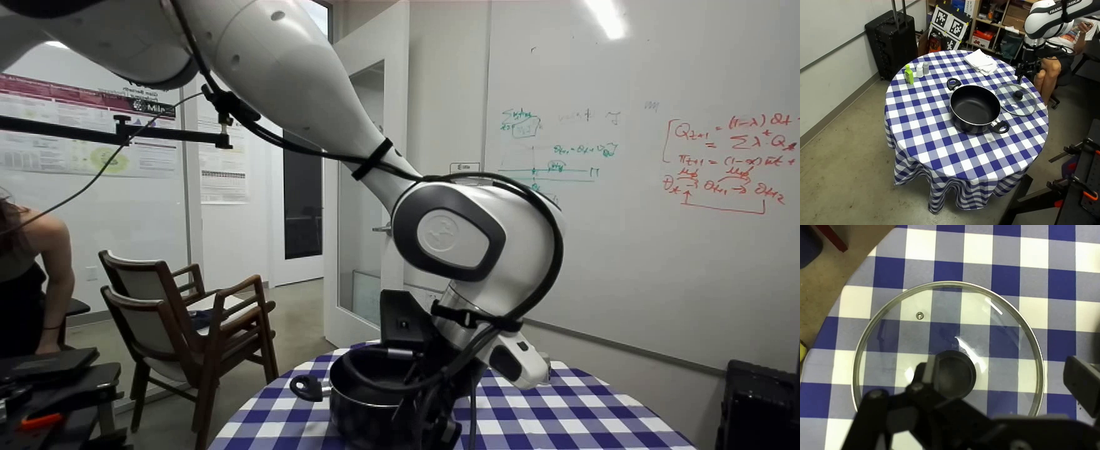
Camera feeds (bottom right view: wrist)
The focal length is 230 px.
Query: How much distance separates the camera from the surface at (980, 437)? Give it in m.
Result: Its depth is about 0.077 m.
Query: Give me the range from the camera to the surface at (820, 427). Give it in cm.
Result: Its depth is about 29.4 cm.
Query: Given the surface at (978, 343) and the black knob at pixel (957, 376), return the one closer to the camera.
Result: The black knob at pixel (957, 376) is nearer.
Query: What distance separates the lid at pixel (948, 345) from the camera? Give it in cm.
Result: Approximately 30.5 cm.
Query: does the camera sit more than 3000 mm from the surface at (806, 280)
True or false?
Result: False.
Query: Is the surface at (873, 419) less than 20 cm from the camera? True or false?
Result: True.
